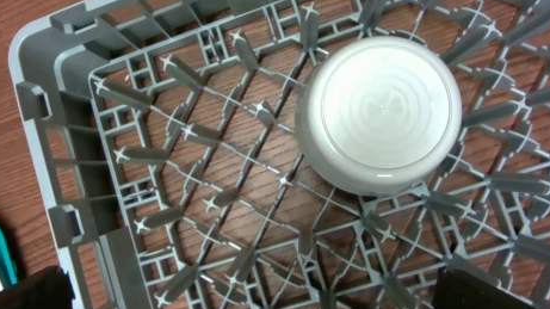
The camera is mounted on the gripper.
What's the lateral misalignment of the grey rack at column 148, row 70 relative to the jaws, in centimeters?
Left 9.8 centimeters
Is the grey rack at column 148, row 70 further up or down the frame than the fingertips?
Up
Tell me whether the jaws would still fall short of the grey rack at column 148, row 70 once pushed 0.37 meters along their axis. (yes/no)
No
